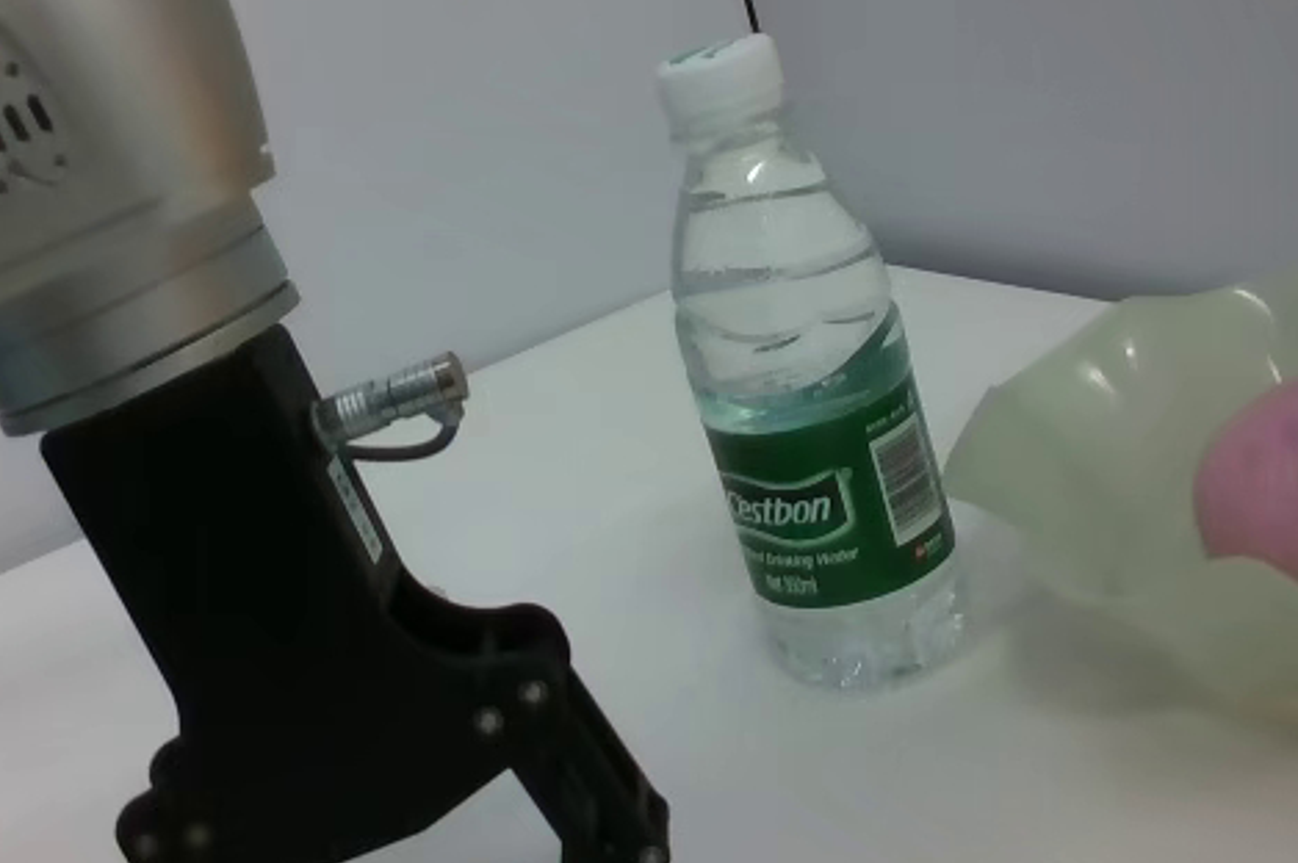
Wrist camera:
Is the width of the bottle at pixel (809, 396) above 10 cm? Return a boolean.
False

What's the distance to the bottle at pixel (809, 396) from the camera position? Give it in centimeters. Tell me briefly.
The bottle at pixel (809, 396) appears at a camera distance of 43.2 cm.

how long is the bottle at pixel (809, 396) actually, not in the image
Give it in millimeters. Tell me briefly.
Taking its longest dimension, the bottle at pixel (809, 396) measures about 177 mm.

